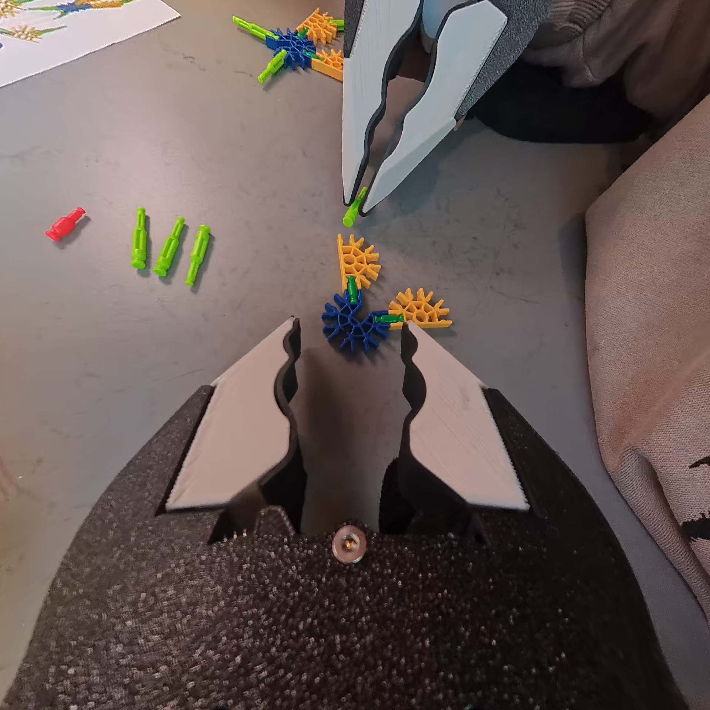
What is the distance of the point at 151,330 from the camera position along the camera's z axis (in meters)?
0.150

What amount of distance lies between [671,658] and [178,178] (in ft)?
1.190

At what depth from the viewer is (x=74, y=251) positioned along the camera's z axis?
156mm

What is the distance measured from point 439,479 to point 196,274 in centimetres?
15.7

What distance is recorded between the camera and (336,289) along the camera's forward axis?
6.91 inches

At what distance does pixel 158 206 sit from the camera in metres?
0.172

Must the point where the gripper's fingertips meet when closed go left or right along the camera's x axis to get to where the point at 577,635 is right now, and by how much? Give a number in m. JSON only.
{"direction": "right", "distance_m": 0.032}

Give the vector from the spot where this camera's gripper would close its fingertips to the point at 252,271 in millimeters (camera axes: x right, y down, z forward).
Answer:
(-58, -33, 17)

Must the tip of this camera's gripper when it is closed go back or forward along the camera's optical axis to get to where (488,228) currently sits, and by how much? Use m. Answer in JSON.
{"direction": "forward", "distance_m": 0.058}

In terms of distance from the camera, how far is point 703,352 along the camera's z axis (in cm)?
14.7

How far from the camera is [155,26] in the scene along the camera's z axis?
0.216 m

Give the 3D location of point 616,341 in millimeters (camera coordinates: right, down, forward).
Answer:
(154, -8, 175)

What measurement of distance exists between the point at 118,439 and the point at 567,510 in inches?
6.53

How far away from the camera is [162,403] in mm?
141

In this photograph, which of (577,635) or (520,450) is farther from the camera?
(520,450)

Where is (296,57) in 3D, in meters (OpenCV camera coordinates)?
(-0.045, -0.224, 0.225)

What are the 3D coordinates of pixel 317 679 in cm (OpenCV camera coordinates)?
(-0.5, 4.2, 3.8)

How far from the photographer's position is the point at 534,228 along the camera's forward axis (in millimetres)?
218

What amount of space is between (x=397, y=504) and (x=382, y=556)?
0.335 ft

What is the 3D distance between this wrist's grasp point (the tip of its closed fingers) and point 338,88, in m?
0.205

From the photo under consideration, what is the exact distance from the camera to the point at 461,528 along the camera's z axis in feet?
0.215

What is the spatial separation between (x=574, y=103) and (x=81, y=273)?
1.203ft

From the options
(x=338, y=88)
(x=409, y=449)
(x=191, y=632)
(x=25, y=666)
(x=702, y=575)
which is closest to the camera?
(x=191, y=632)

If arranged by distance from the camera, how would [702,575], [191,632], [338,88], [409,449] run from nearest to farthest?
1. [191,632]
2. [409,449]
3. [702,575]
4. [338,88]

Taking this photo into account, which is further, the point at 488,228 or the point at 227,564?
the point at 488,228

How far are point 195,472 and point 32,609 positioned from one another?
0.381ft

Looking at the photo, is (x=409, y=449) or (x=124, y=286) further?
(x=124, y=286)
